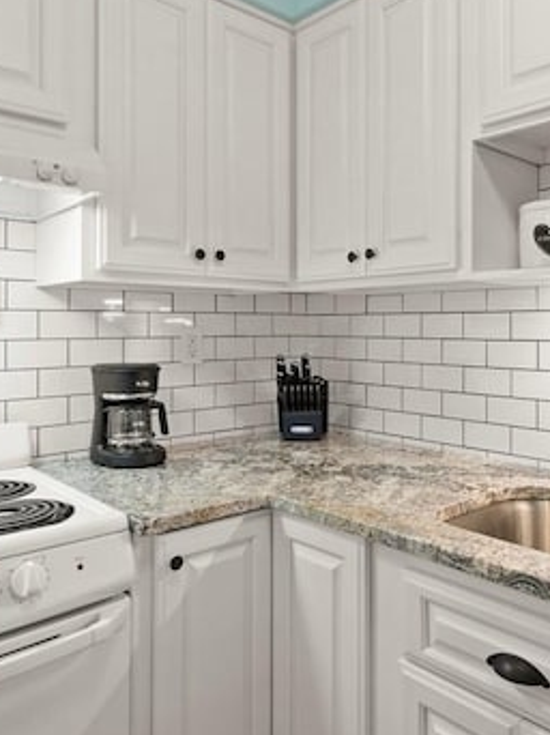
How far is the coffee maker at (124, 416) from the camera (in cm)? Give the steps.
Edges: (130, 362), (130, 468)
True size: about 30.4 cm
Size in the image = 468 - 362 = 106 px
Focal length: about 650 px
Depth = focal length * true size / size in the image = 650 * 30.4 / 106 = 186.4 cm
